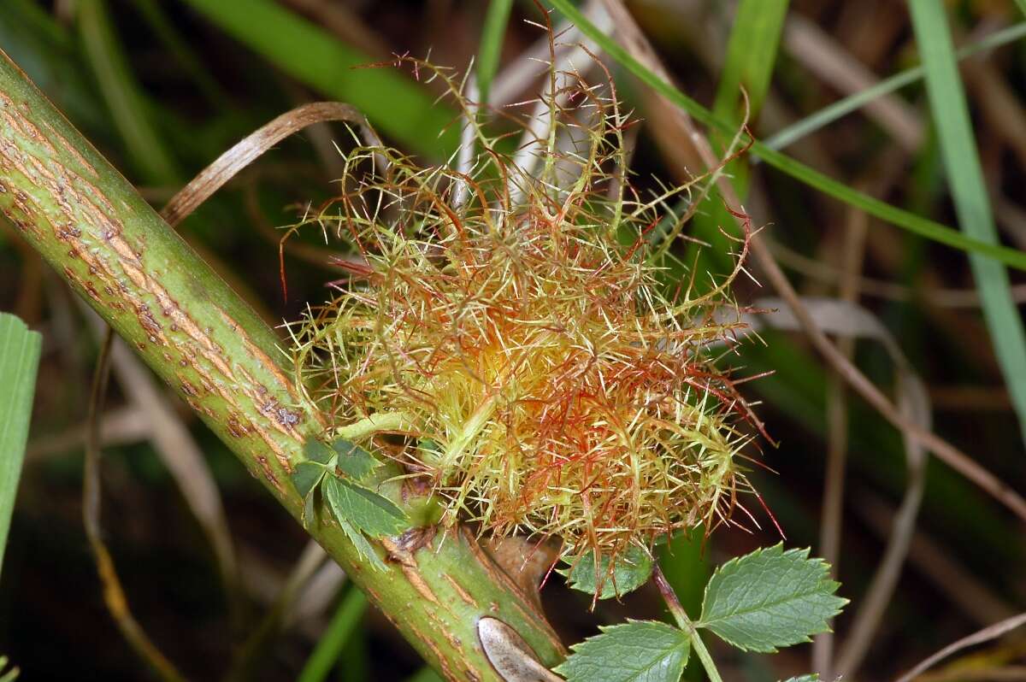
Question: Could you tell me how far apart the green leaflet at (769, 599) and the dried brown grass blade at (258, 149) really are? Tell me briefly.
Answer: 3.2 in or so.

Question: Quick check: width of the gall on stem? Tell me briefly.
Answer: I'd say 2.3 in.

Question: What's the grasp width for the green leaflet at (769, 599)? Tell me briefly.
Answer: About 0.5 in across.

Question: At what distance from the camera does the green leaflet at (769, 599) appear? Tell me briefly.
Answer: The depth is 6.5 in.

